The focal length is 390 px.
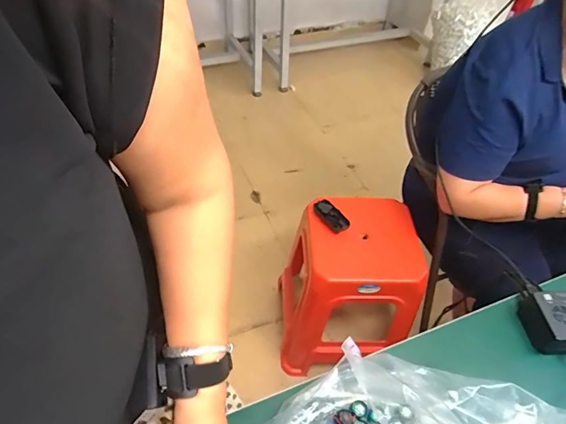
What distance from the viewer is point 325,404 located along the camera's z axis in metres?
0.467

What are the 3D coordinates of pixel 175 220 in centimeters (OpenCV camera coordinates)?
(-8.8, 0.9, 32.1)

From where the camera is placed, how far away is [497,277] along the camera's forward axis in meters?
0.876

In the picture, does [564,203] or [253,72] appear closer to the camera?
[564,203]

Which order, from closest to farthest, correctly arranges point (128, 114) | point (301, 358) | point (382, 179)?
point (128, 114) → point (301, 358) → point (382, 179)

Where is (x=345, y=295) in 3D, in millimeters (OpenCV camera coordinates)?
(158, 214, 963)

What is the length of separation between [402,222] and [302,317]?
41.1cm

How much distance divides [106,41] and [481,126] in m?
0.790

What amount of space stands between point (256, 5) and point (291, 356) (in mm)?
1997

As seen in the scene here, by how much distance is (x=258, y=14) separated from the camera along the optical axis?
2.371 m

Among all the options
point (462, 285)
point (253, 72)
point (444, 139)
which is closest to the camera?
point (444, 139)

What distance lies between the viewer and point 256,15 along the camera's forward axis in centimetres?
237.7

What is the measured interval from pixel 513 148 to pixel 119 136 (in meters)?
0.807

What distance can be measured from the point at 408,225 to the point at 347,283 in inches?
10.62

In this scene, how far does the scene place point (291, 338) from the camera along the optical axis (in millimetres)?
1236

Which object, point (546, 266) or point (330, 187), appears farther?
point (330, 187)

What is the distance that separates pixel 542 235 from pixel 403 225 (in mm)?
351

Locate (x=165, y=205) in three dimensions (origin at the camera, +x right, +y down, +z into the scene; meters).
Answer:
(-0.095, -0.004, 0.316)

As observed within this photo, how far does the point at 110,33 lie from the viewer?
20.2cm

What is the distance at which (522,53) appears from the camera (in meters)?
0.797

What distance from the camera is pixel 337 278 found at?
0.943 meters

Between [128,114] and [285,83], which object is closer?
[128,114]

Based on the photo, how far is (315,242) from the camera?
102.1 centimetres
